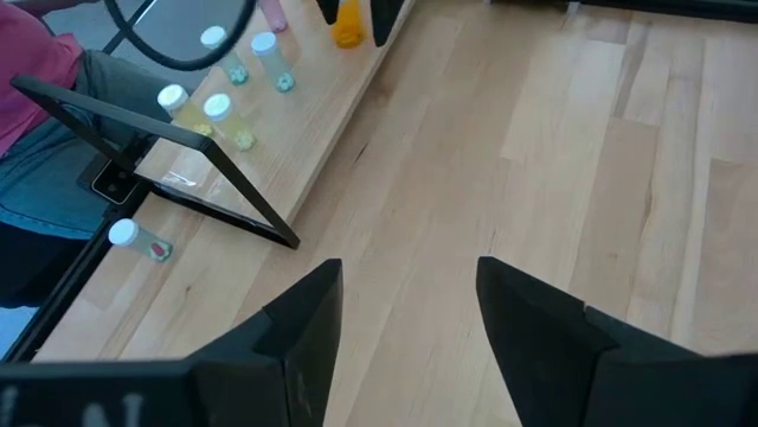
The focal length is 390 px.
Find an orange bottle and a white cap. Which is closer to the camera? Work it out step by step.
Orange bottle: at (348, 31), depth ≈ 43.4 cm
White cap: at (124, 230), depth ≈ 36.8 cm
Comparison: 36.8 < 43.4
Closer: white cap
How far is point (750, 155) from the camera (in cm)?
36.1
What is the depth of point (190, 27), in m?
1.91
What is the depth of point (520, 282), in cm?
8.9
